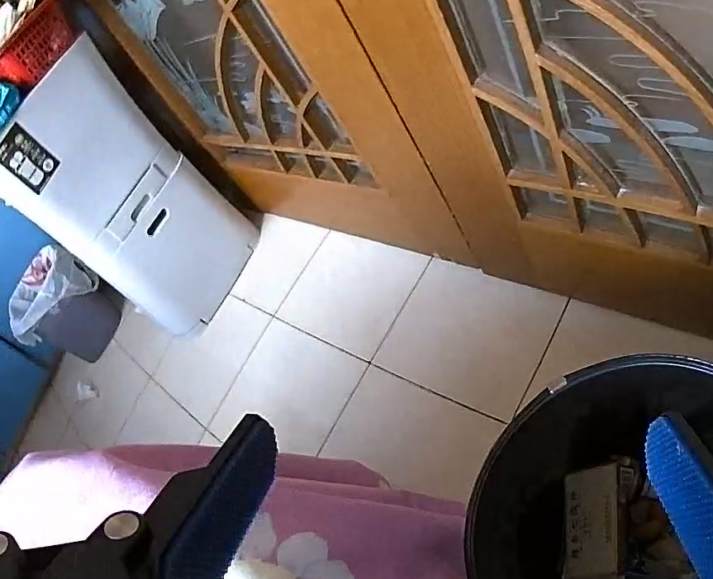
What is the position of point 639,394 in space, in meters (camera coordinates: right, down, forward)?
(0.187, 0.072, 0.297)

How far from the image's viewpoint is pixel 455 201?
0.755 meters

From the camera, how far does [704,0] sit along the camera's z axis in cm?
28.0

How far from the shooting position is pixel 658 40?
0.338 m

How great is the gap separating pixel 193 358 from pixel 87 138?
1.894ft

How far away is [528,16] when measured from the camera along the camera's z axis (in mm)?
397

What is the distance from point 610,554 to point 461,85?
1.630 feet

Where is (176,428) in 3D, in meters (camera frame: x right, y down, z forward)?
(-0.436, 0.319, 1.119)

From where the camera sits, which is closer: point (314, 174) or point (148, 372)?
point (314, 174)

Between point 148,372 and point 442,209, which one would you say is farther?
point 148,372

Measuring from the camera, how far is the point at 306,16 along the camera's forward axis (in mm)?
565

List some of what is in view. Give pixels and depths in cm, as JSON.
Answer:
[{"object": "yellow medicine box", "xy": [591, 528], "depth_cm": 36.3}]

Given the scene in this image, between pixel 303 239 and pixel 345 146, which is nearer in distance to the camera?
pixel 345 146

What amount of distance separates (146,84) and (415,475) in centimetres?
100.2

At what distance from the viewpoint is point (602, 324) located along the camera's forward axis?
0.758 meters

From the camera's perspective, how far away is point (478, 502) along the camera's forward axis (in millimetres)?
282

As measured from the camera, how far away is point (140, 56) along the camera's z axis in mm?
944

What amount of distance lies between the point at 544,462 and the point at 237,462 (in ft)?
1.010
